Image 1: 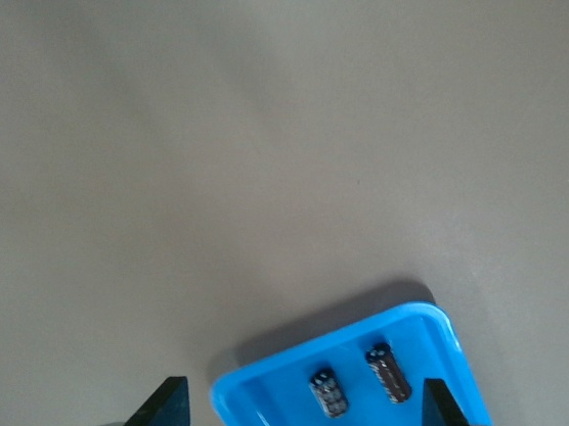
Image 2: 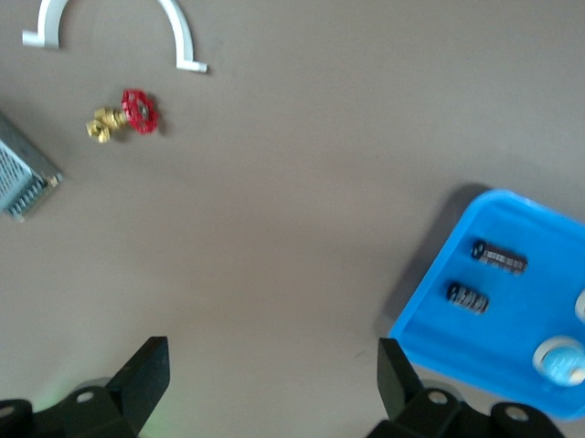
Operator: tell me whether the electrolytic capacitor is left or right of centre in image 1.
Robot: Right
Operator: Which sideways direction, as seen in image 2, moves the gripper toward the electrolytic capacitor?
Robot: Right
